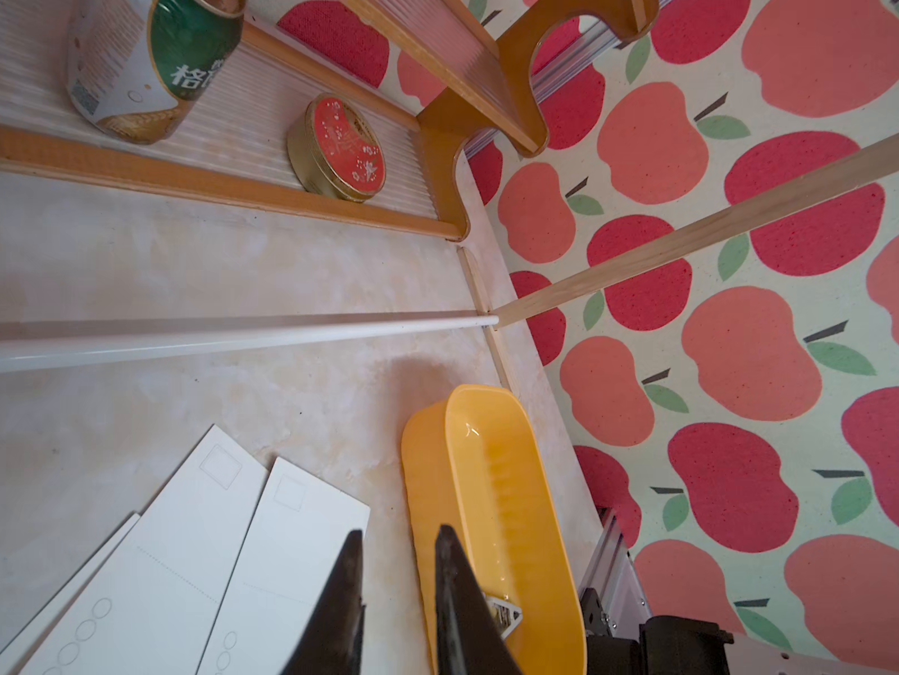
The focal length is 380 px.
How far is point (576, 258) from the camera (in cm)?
70.5
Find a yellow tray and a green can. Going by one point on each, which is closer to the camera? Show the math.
Yellow tray: at (471, 455), depth ≈ 41.9 cm
Green can: at (149, 50), depth ≈ 19.0 cm
Depths: 19.0 < 41.9
Closer to the camera: green can
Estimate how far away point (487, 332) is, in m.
0.547
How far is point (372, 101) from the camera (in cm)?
49.0
